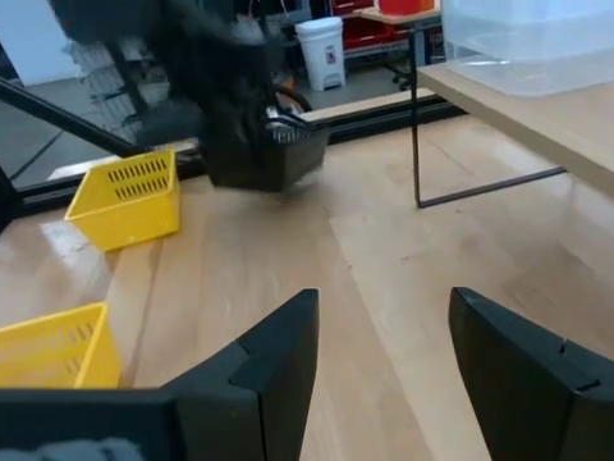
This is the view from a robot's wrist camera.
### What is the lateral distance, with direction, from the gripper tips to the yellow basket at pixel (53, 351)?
Something like 22.5 cm left.

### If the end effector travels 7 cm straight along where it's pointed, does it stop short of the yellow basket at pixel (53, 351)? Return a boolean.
True

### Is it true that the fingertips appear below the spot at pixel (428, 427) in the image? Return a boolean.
False.

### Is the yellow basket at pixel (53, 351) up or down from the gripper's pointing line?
Go down.

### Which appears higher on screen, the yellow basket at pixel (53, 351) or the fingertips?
The fingertips are higher in the photo.

